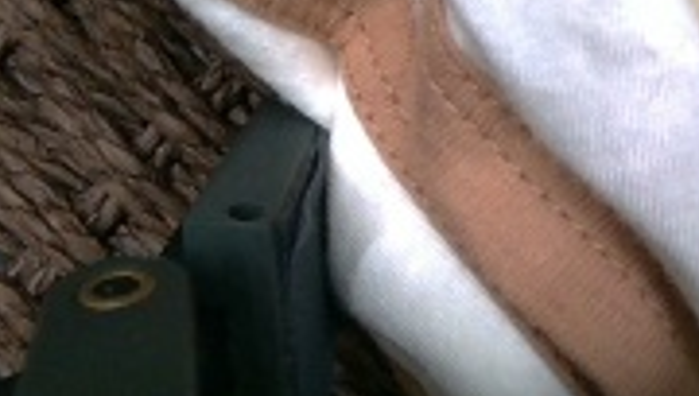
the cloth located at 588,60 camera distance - 7 centimetres
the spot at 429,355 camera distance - 8 centimetres
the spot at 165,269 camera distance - 8 centimetres
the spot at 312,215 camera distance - 8 centimetres
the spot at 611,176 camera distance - 7 centimetres
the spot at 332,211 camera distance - 8 centimetres
